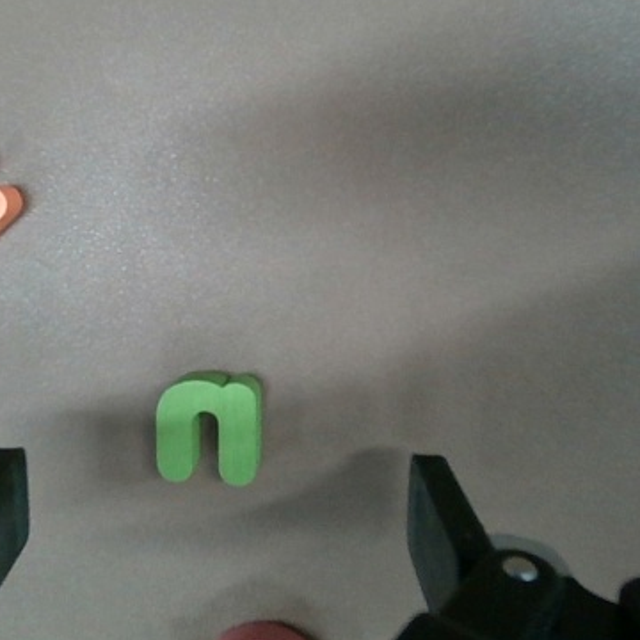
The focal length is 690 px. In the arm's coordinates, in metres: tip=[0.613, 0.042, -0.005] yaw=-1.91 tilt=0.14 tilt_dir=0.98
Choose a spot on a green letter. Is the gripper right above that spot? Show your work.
Green letter: at (230, 399)
Where the gripper would land: (219, 487)
Gap right in the picture: about 0.004 m
Gap up in the picture: about 0.025 m
Picture right, in the arm's axes = (cos(yaw), sin(yaw)) = (cos(-1.91), sin(-1.91)) = (-0.333, -0.943)
Picture up, in the arm's axes = (-sin(yaw), cos(yaw)) = (0.943, -0.333)
Move = gap right * picture right + gap up * picture up = 0.004 * (-0.333, -0.943) + 0.025 * (0.943, -0.333) = (0.022, -0.012) m
New position = tip + move = (0.613, 0.042) + (0.022, -0.012) = (0.635, 0.030) m
Distance to move = sqrt(0.022^2 + (-0.012)^2) = 0.025 m
Lined up (within 0.02 m)? 0.025 >= 0.02, so no
